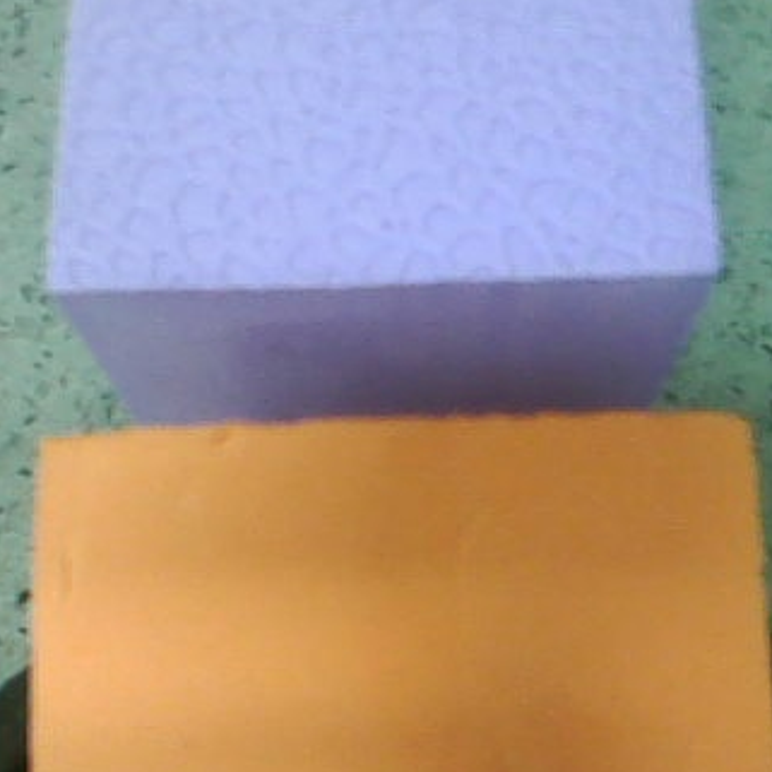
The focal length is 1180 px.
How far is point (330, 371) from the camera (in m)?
0.123
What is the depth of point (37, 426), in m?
0.165
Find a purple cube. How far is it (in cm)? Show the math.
Pixel: (383, 164)
Edge pixels: (58, 170), (708, 170)
Size in pixels = 708 - 58 = 650 px
Physical size ≈ 6.0 cm
Depth = focal length * physical size / size in pixels = 1180 * 6.0 / 650 = 10.9 cm
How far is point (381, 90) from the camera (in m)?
0.112
